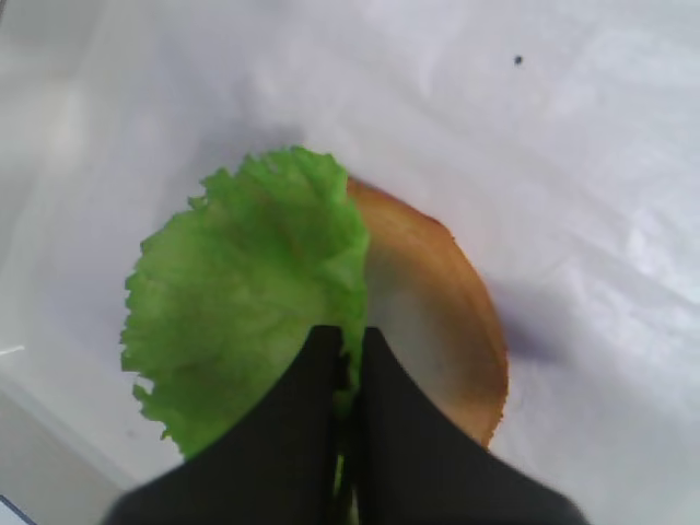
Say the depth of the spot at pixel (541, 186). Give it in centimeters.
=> 13.9 cm.
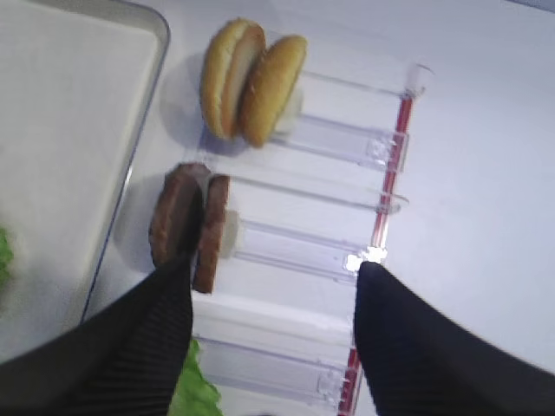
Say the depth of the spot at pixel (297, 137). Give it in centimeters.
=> 39.2 cm.
